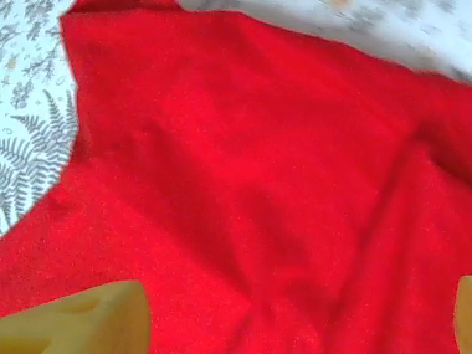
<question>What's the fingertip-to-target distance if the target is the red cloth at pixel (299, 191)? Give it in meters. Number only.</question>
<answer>0.199</answer>
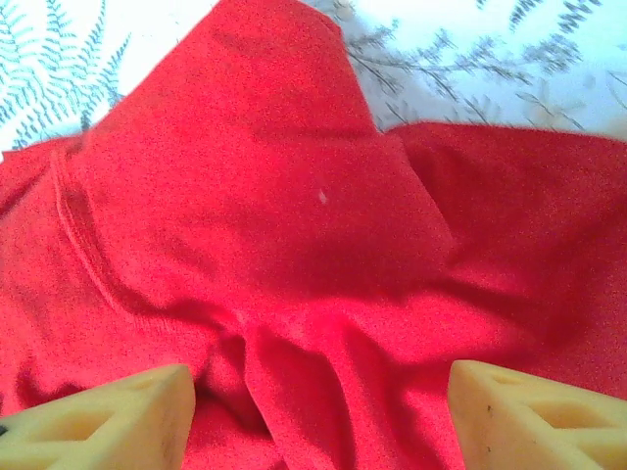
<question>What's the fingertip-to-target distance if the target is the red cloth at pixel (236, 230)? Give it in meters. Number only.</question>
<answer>0.062</answer>
